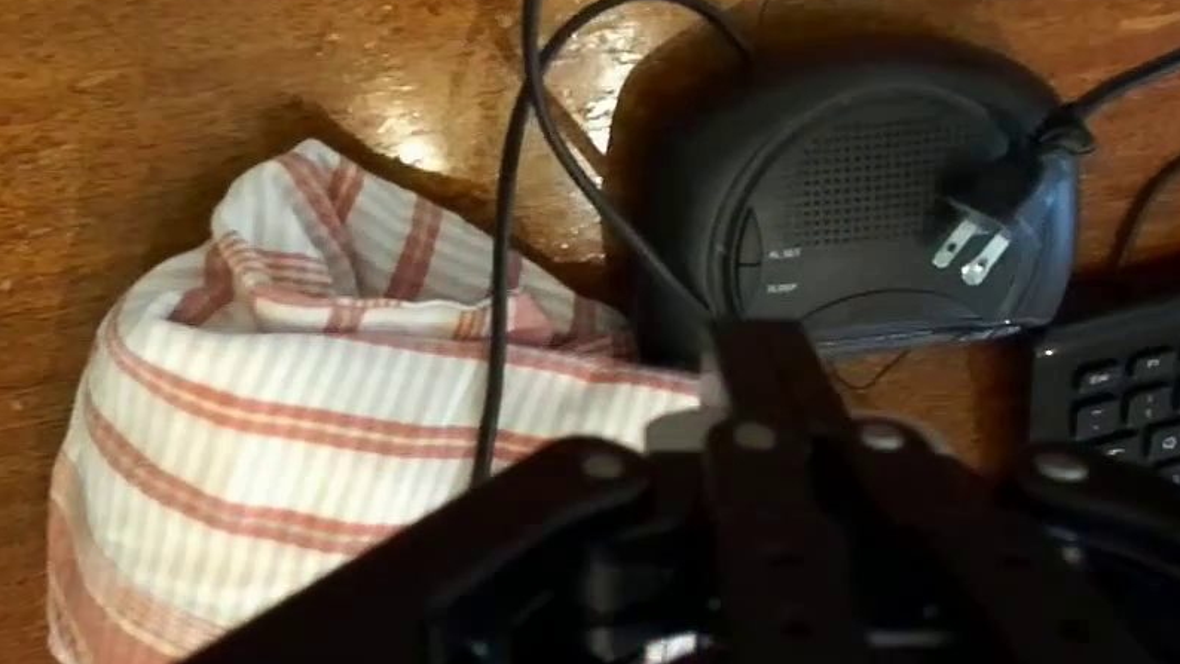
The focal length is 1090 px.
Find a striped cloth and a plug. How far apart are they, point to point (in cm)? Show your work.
Striped cloth: pixel (281, 383), depth: about 27.7 cm
Plug: pixel (994, 195), depth: about 29.2 cm
Difference in the image plane: about 19.4 cm
Depth difference = 29.2 - 27.7 = 1.5 cm
Total distance = sqrt(difference in the image plane^2 + depth difference^2) = sqrt(19.4^2 + 1.5^2) = 19.5 cm
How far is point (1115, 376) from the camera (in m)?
0.364
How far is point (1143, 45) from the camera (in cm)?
34.9
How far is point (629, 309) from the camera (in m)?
0.359
